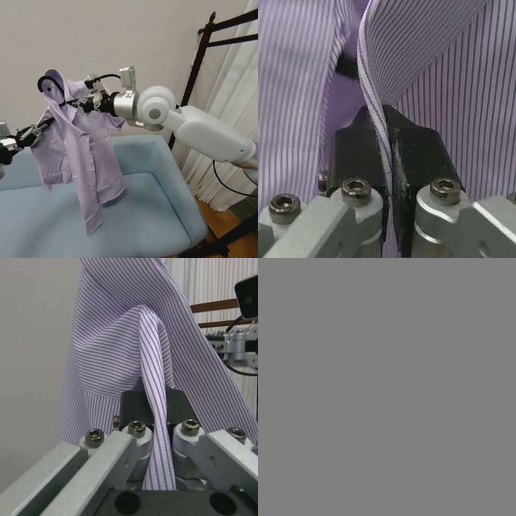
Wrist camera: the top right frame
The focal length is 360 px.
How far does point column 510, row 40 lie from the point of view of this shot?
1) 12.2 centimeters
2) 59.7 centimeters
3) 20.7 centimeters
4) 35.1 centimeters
3)

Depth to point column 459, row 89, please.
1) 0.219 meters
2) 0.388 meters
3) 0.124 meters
1)

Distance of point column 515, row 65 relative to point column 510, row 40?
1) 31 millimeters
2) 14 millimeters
2)

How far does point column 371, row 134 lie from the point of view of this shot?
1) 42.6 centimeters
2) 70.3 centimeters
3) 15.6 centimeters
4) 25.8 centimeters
3)

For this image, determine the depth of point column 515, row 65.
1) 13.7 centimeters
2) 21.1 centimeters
2)

